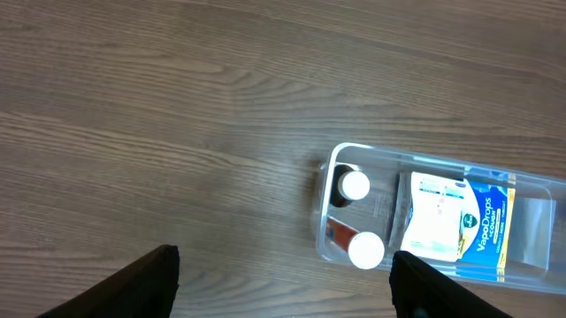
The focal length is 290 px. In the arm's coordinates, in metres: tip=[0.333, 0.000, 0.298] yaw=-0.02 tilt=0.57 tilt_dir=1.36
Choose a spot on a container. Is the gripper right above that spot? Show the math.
Container: pixel (533, 272)
Going straight down, the gripper lands at: (256, 207)
Gap right in the picture ≈ 0.361 m
Gap up in the picture ≈ -0.080 m
Picture right, in the arm's axes = (cos(yaw), sin(yaw)) = (cos(-0.02), sin(-0.02)) = (1.000, -0.020)
Picture up, in the arm's axes = (-sin(yaw), cos(yaw)) = (0.020, 1.000)
Move = gap right × picture right + gap up × picture up = 0.361 × (1.000, -0.020) + (-0.080) × (0.020, 1.000) = (0.359, -0.087) m
New position = tip + move = (0.333, 0.000) + (0.359, -0.087) = (0.692, -0.087) m
Length of the move = √(0.359² + (-0.087)²) = 0.369 m
Lined up (within 0.02 m)? 0.369 ≥ 0.02, so no
